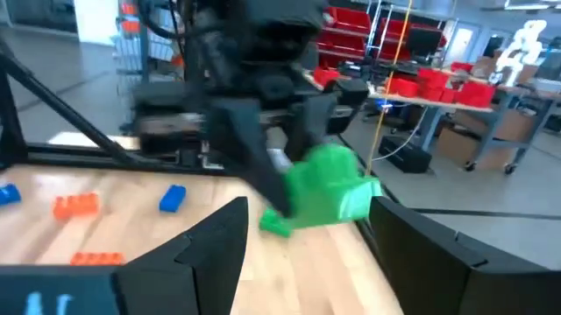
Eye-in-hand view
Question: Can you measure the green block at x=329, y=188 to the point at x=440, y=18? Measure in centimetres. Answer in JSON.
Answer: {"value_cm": 538}

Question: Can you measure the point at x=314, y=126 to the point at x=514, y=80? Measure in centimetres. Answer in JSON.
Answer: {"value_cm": 347}

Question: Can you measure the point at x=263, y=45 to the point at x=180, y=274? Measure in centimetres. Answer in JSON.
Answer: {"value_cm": 17}

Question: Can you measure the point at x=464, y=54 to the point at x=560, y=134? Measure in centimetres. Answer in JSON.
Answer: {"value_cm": 213}

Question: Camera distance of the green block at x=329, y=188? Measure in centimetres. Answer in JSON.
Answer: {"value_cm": 14}

